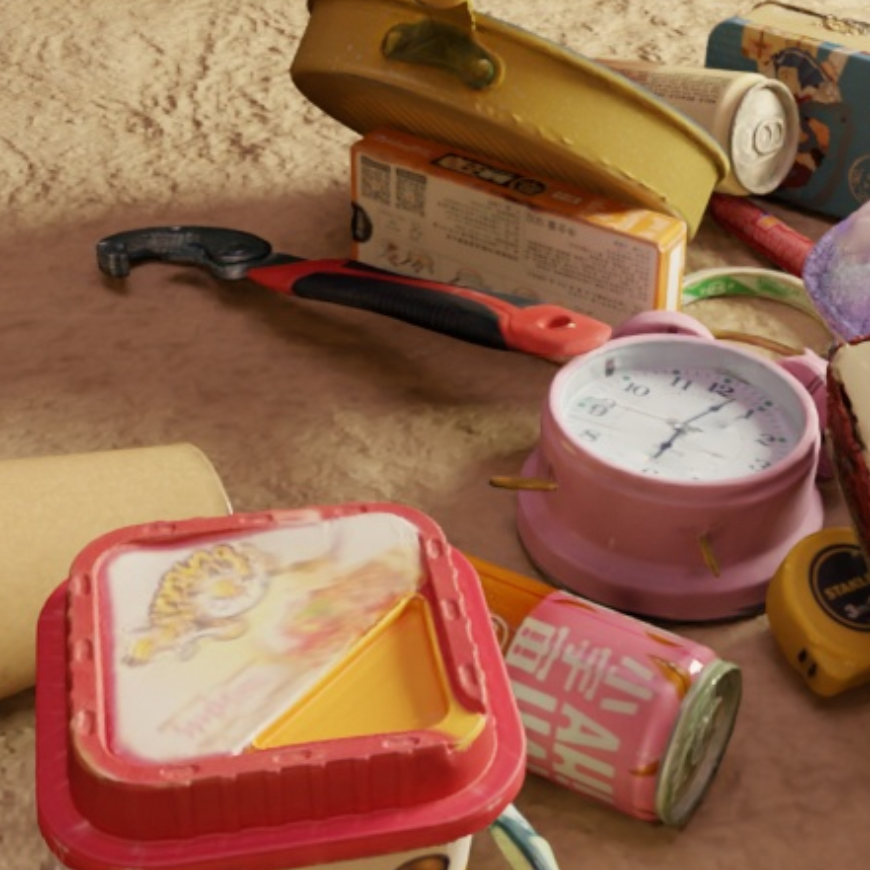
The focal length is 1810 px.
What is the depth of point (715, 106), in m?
0.864
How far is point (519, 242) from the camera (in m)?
0.765
